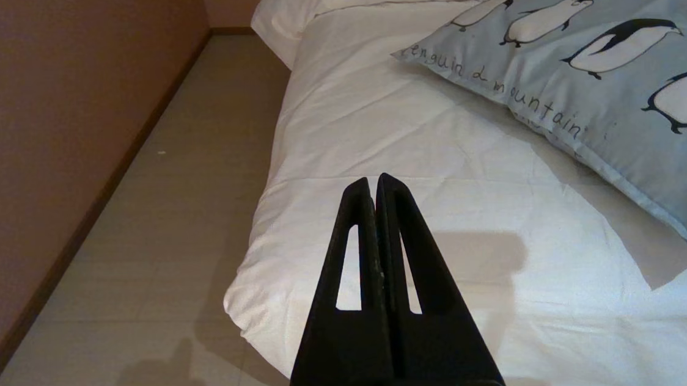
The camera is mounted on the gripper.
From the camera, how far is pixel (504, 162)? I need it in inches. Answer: 21.0
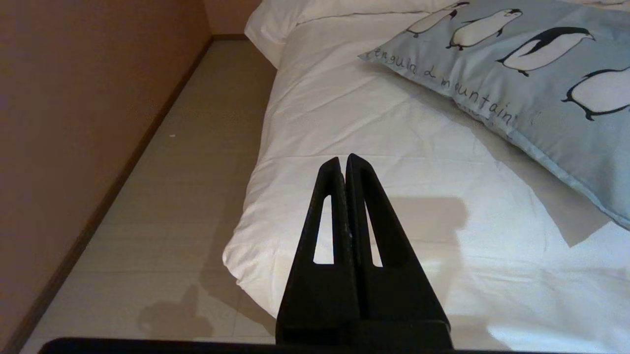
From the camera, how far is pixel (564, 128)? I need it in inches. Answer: 16.4
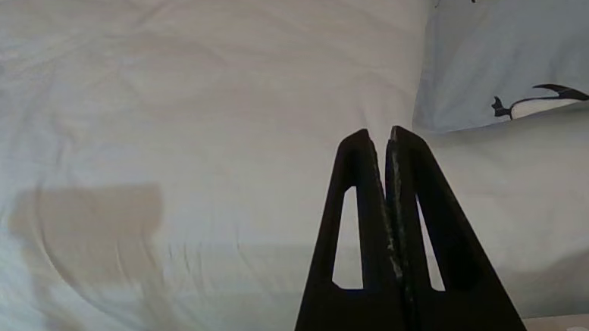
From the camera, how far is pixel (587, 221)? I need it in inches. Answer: 16.2
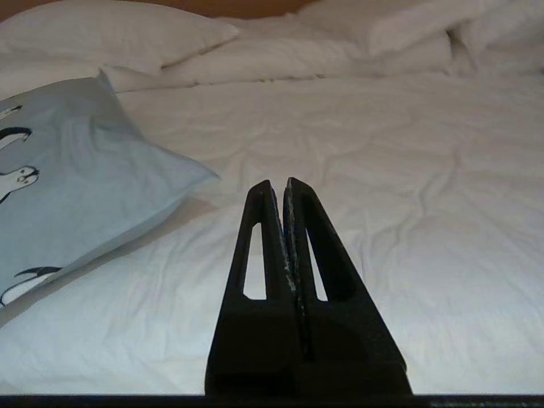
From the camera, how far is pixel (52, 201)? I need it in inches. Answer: 17.5
